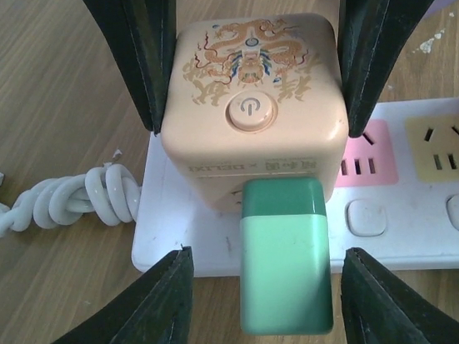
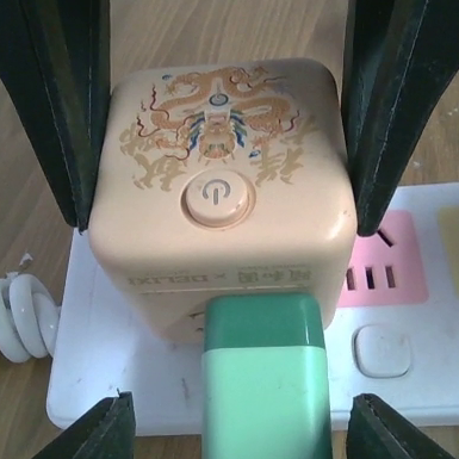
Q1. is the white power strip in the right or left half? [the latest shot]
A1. right

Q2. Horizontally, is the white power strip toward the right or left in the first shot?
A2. right

